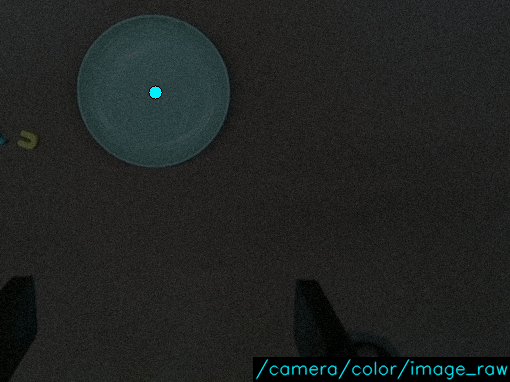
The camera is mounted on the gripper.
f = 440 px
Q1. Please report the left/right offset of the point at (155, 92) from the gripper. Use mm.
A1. 43 millimeters to the left

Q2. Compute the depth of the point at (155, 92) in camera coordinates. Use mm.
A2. around 590 millimeters

